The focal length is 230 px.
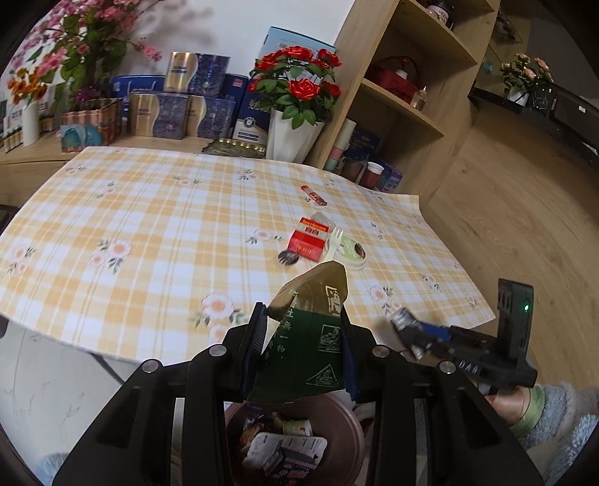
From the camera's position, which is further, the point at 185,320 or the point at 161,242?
the point at 161,242

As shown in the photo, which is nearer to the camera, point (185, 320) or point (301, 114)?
point (185, 320)

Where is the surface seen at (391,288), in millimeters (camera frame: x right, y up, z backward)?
(180, -77, -412)

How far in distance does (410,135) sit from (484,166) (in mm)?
359

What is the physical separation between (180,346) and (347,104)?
0.70m

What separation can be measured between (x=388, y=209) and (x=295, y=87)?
1.609 ft

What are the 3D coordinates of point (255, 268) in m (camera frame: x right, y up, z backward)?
(-0.062, -0.029, -0.334)

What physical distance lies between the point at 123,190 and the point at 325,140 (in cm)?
58.8

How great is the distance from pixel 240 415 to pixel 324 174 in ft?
2.30

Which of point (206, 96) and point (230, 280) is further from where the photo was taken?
point (206, 96)

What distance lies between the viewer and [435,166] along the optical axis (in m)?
0.76

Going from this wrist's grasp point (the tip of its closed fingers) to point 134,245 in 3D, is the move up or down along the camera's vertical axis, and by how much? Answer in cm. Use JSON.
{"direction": "up", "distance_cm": 3.9}

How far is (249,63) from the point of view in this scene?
0.70m

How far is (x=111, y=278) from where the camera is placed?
223 mm

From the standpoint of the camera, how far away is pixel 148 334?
201 millimetres

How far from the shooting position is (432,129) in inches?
27.84

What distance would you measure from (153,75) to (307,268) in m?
0.94

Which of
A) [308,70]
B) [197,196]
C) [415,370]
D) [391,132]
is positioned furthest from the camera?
[391,132]

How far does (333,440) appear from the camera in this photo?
35.8 cm

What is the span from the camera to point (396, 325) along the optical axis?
0.25 m

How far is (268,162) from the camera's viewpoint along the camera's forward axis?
2.150 feet

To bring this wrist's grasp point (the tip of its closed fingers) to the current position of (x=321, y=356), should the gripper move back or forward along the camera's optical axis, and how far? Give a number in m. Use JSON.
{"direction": "back", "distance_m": 0.039}

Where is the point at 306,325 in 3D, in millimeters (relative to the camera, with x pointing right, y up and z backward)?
(4, -34, -99)

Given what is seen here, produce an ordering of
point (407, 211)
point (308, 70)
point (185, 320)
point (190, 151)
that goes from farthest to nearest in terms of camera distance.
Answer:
point (407, 211)
point (190, 151)
point (308, 70)
point (185, 320)

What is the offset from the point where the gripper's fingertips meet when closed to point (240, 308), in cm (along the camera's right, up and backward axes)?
(-7.1, -4.0, -14.4)

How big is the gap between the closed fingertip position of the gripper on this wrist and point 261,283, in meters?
0.19

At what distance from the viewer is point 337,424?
357mm
